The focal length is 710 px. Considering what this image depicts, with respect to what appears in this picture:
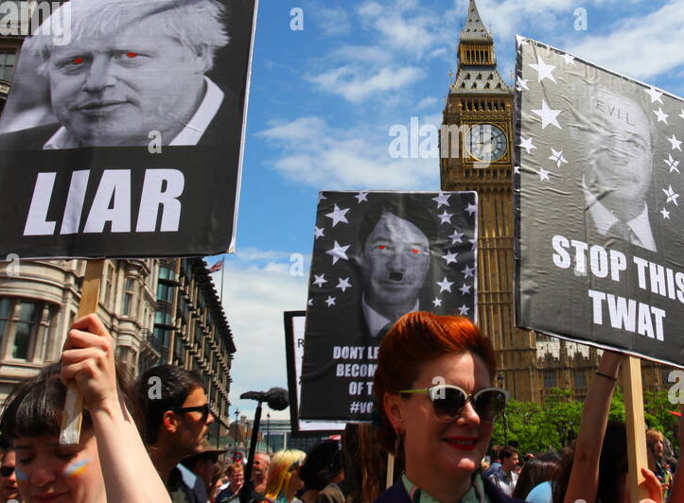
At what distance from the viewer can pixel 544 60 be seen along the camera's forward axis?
142 inches

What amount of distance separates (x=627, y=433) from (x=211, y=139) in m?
2.16

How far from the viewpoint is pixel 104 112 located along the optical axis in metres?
3.33

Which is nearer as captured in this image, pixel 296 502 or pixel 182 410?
pixel 182 410

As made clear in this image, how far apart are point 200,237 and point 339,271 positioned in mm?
4572

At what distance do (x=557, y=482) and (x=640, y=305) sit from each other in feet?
5.21

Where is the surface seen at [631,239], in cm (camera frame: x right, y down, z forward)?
(149, -6, 352)

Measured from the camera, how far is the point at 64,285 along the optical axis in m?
30.6

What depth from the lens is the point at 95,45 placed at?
3445 millimetres

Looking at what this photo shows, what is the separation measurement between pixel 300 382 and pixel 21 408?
4701 mm

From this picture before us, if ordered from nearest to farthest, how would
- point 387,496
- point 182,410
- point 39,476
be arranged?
point 387,496
point 39,476
point 182,410

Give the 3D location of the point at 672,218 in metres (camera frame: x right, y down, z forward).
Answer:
(1.80, -0.17, 3.70)

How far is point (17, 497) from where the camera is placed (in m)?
5.63

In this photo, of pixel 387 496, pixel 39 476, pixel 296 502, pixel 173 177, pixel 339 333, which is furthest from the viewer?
pixel 339 333

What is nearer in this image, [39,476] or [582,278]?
[39,476]

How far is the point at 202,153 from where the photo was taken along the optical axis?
3.15m

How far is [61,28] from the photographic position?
3.57 meters

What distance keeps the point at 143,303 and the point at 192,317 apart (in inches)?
725

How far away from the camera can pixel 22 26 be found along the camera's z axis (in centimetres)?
2942

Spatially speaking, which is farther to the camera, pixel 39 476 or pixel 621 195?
pixel 621 195

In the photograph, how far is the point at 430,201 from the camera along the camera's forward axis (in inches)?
305

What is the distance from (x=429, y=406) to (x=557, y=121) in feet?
6.25

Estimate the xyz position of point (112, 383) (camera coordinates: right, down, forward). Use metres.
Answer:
(-0.61, 0.35, 2.08)
